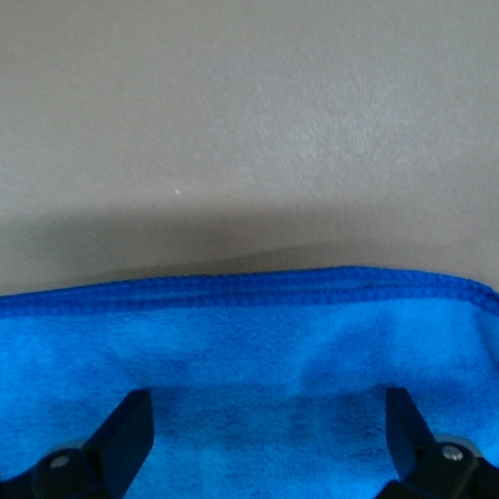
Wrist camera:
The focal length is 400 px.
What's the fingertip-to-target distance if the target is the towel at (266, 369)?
Approx. 1.9 centimeters.
